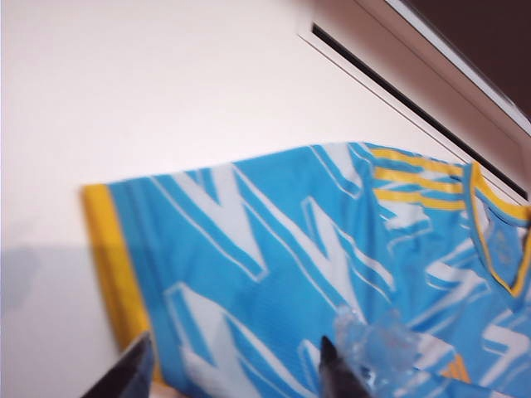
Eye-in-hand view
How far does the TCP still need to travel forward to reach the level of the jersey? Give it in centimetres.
11.8 centimeters.
